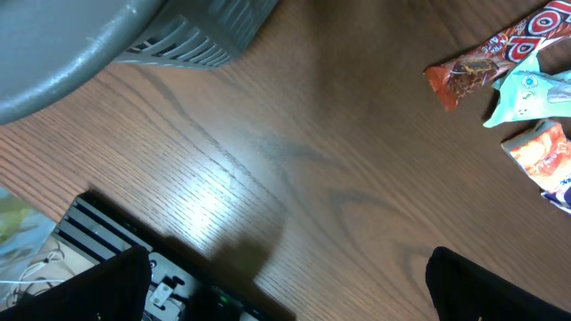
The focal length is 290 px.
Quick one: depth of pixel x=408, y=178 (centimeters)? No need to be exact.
34
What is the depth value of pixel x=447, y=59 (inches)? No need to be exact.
12
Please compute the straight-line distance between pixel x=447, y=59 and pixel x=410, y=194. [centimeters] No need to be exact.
16
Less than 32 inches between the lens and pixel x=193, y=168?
yes
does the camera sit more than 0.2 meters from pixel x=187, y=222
yes
